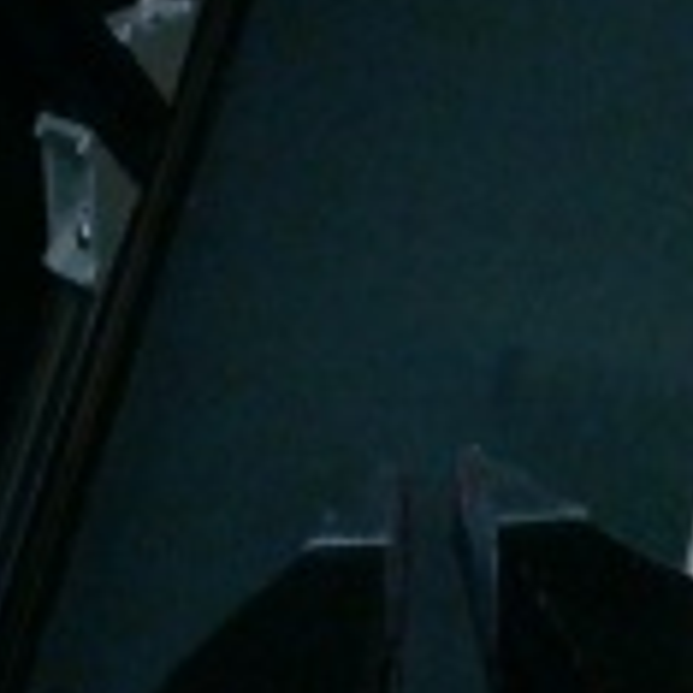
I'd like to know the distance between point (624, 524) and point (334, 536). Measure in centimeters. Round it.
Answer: 15cm
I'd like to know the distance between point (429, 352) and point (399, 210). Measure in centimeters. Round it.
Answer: 4cm
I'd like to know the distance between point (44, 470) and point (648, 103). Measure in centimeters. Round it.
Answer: 21cm
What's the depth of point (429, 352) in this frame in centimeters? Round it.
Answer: 27cm
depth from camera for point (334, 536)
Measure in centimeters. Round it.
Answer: 12cm
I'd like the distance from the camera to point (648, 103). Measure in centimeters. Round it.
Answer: 27cm
